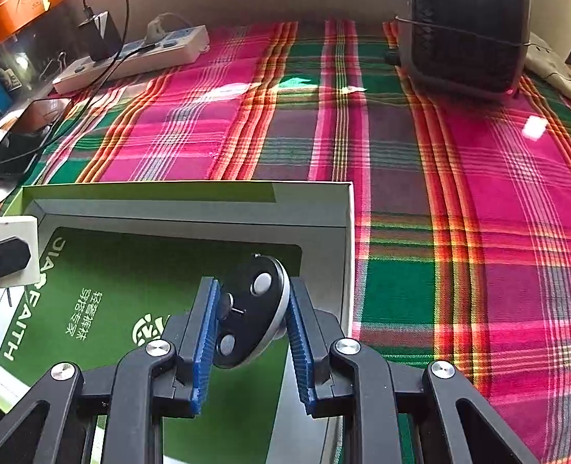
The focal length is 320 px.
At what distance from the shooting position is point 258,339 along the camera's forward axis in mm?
101

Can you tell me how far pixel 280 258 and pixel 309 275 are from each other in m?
0.018

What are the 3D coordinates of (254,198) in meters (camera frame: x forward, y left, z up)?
(0.161, 0.016, 0.017)

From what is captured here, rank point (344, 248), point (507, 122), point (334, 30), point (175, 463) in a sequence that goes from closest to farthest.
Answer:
point (175, 463)
point (344, 248)
point (507, 122)
point (334, 30)

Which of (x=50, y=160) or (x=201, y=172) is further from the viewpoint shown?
(x=50, y=160)

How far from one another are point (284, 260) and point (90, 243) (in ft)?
0.435

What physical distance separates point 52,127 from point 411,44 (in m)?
0.394

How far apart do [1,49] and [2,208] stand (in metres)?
0.393

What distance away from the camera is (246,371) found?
0.134 meters

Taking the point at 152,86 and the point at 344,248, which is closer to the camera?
the point at 344,248

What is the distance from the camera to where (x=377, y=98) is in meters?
0.240

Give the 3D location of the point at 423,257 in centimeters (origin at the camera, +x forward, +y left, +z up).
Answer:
(15.7, -7.4, -1.4)

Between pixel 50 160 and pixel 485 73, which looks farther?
pixel 50 160

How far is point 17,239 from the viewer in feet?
0.415

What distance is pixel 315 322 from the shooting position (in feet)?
0.302

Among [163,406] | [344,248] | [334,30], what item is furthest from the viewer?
[334,30]

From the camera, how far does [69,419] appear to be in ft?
0.158

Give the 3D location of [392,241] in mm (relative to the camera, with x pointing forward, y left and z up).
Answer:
(165, -58, -6)

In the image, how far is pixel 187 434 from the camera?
118 millimetres

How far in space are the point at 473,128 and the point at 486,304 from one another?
144mm

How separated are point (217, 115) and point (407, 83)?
174mm

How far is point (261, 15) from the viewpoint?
1.297 ft

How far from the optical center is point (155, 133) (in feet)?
0.821
